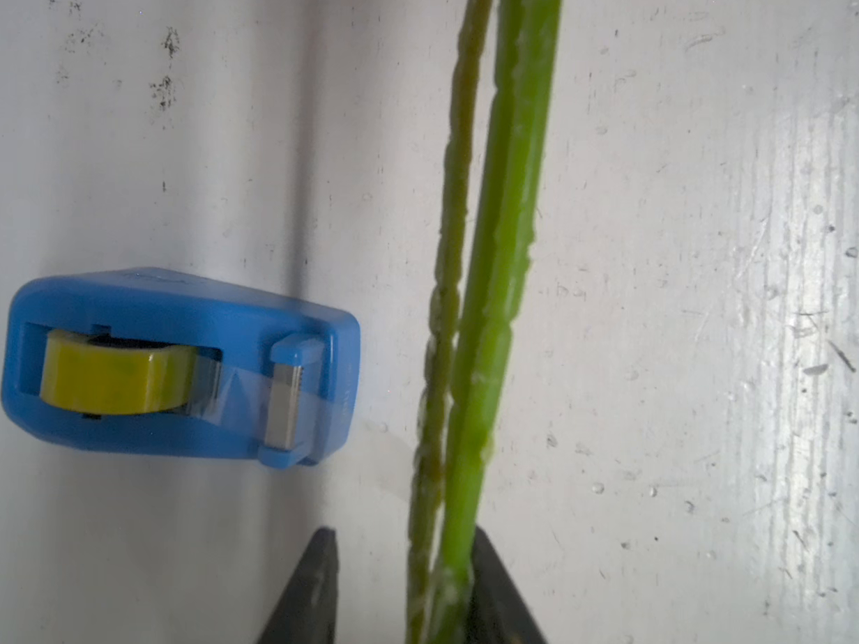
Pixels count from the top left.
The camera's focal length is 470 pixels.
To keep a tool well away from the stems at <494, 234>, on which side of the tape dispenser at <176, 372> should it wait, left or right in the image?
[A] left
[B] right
[A] left

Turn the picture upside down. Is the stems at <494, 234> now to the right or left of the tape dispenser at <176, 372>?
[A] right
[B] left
[B] left

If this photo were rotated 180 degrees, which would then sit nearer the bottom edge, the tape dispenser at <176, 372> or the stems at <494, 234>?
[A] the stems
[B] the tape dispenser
[A] the stems

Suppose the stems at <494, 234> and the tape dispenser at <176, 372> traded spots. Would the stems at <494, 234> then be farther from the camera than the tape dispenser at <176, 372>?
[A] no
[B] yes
[B] yes

